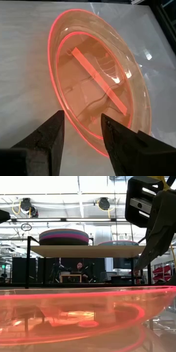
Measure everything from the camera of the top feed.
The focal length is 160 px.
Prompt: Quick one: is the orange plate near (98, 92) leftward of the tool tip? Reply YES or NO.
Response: NO

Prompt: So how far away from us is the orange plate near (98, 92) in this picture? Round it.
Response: 7 inches

